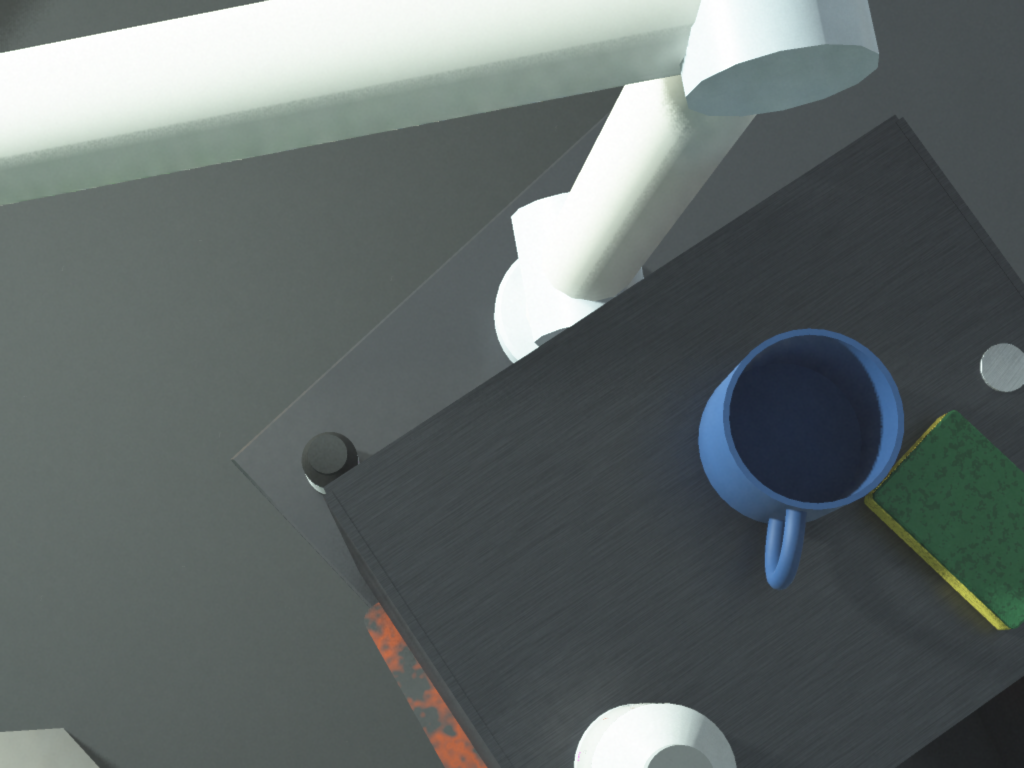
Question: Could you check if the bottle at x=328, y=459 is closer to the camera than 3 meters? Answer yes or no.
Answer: yes

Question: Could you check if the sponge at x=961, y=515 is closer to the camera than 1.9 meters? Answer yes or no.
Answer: yes

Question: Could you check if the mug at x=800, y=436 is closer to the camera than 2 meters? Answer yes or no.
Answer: yes

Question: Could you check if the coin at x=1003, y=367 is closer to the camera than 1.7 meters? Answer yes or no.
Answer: yes

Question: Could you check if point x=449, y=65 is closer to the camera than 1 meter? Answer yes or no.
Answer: yes

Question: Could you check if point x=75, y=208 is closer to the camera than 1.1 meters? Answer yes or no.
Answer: no

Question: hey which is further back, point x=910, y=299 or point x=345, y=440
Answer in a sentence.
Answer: Point x=345, y=440 lies farther out.

